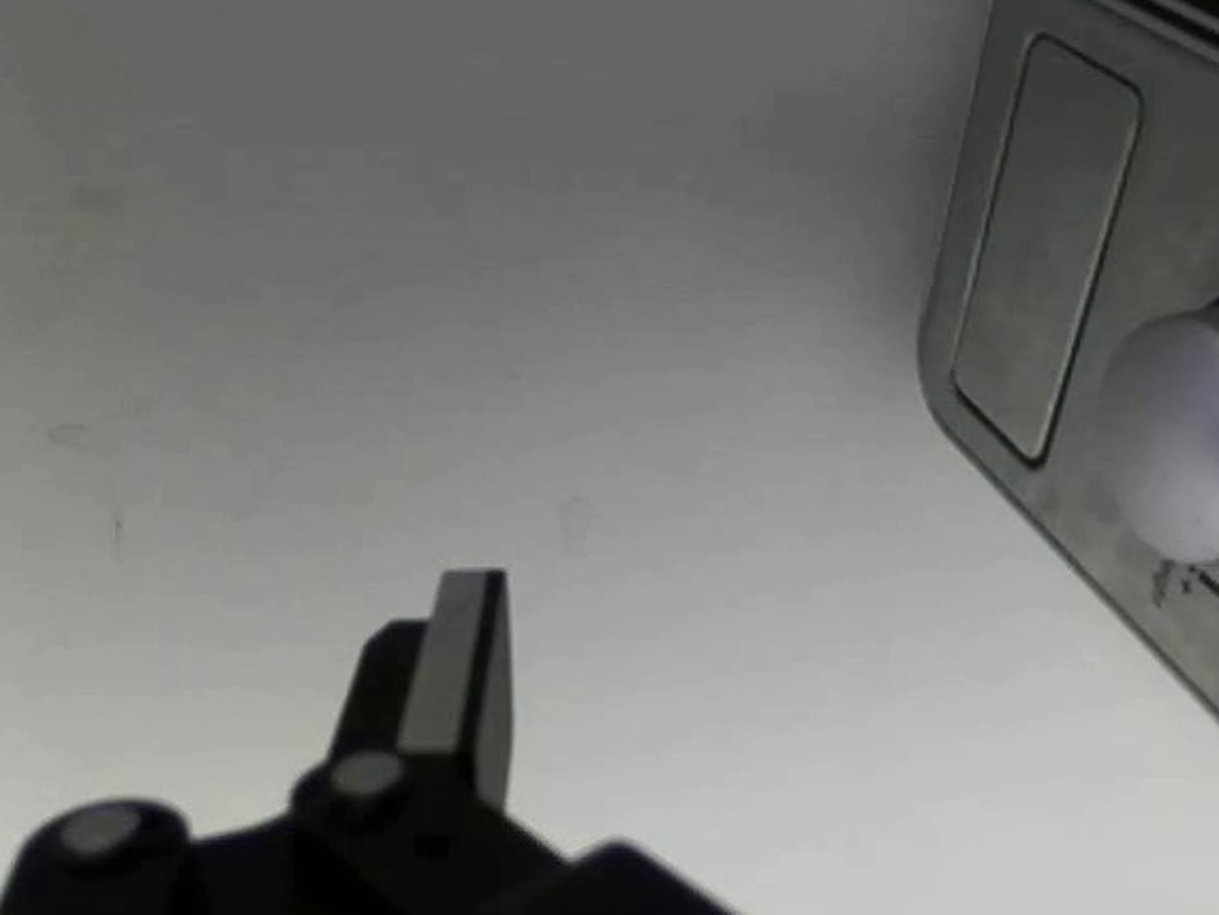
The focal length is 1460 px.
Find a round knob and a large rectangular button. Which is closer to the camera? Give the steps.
Round knob: pixel (1202, 443), depth ≈ 17.0 cm
Large rectangular button: pixel (1046, 251), depth ≈ 21.2 cm
Comparison: 17.0 < 21.2
Closer to the camera: round knob
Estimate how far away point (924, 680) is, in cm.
31.7
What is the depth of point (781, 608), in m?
0.29
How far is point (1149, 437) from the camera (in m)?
0.18
